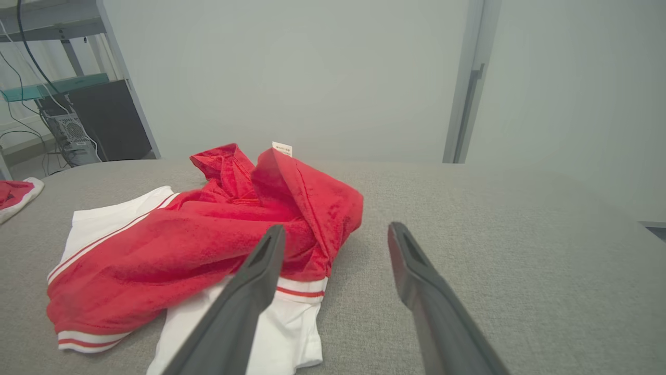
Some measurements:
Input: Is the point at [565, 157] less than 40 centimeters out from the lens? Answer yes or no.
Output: no
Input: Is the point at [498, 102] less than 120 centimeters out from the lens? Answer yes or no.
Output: yes
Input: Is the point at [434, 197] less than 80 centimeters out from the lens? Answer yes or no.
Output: yes
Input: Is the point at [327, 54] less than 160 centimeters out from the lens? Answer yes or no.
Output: yes
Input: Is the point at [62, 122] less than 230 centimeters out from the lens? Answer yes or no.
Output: yes
